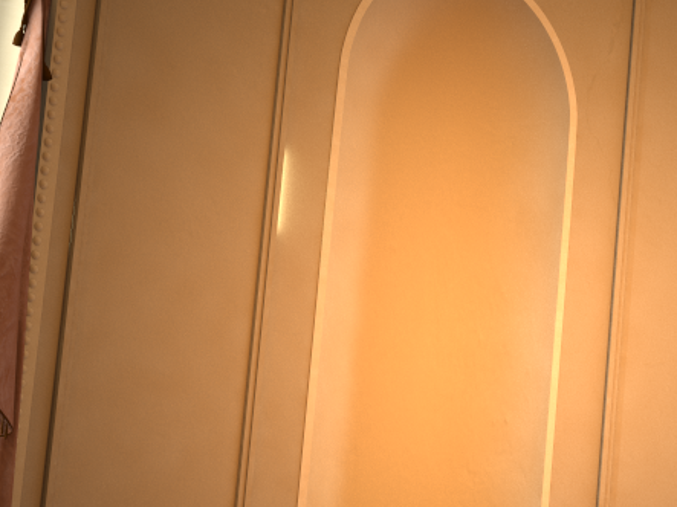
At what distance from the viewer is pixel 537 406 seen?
15.9ft

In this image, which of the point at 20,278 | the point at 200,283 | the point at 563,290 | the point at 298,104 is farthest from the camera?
the point at 563,290

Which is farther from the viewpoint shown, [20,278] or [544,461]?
[544,461]

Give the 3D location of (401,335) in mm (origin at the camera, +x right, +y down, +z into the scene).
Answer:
(235, 307, 5102)

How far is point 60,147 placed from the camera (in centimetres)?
390

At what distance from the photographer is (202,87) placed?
14.0ft

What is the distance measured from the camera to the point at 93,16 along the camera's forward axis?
13.2 ft

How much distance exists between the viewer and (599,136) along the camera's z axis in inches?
196

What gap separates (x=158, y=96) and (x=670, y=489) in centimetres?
229

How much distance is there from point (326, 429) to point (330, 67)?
50.5 inches

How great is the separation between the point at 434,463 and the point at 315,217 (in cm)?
114

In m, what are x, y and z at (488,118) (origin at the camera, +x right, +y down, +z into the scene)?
(0.57, -0.52, 5.22)

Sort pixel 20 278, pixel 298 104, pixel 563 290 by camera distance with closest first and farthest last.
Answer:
pixel 20 278
pixel 298 104
pixel 563 290

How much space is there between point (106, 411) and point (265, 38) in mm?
1295

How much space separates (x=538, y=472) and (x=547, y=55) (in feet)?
5.04

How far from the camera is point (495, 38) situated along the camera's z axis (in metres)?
5.14

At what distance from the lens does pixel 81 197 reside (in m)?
3.92

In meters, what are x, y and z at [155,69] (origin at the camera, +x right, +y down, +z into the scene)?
(-0.53, -0.54, 4.15)

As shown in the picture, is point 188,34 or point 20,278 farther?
point 188,34

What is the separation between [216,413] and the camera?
421cm

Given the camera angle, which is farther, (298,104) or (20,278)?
(298,104)

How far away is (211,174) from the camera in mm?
4262

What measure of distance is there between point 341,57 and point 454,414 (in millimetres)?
1399
